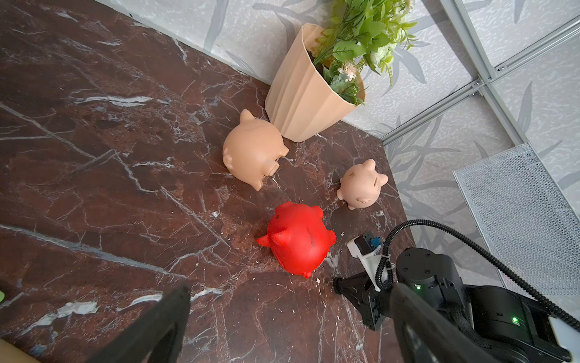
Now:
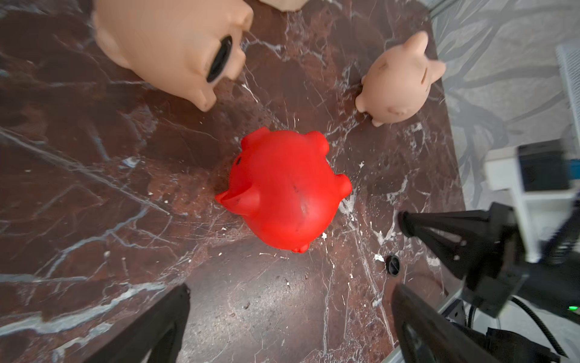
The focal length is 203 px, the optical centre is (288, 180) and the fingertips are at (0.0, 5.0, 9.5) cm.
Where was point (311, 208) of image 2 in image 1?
[316, 244]
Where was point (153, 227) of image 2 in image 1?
[221, 253]
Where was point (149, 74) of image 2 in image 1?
[239, 172]
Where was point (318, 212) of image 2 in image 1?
[319, 247]
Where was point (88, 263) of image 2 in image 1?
[188, 268]
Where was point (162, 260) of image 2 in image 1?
[222, 275]
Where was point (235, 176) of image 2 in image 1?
[274, 224]
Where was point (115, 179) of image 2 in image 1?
[207, 222]
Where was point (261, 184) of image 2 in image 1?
[290, 228]
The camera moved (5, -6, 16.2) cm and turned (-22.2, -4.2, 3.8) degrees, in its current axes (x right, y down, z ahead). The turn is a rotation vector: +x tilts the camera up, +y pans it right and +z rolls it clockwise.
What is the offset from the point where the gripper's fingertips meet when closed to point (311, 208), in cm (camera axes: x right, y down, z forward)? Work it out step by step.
In image 1: (316, 244)
Lens distortion: small, but non-square pixels can throw off triangulation
Estimated depth ~ 17.1 cm
Right of the camera ~ 1.9 cm
Down from the camera ~ 2.2 cm
Offset = (right, down, depth) - fingertips = (1.9, 2.2, 17.1) - (0.0, 5.0, 9.5) = (1.9, -2.8, 7.6) cm
Is that point where the fingertips would close? no
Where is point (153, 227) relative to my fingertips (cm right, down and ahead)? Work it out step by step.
In image 1: (221, 253)
Lens distortion: small
Without the rotation = (221, 253) rotated by (22.2, 4.2, -3.8) degrees = (243, 174)
Parallax in x = 243 - 153 = 90 px
Pixels from centre = 243 - 288 = -45 px
Depth = (focal length * move right - pixels from centre * move ahead) / parallax = (203 * 5 - (-45) * 16.2) / 90 = (1015 - (-729)) / 90 = 1744 / 90 = 19.4 cm
Right of the camera ~ -12.9 cm
Down from the camera ~ 4.2 cm
Offset = (right, down, depth) - fingertips = (-12.9, 4.2, 19.4) - (0.0, 5.0, 9.5) = (-12.9, -0.8, 9.9) cm
Is that point where the fingertips would close? no
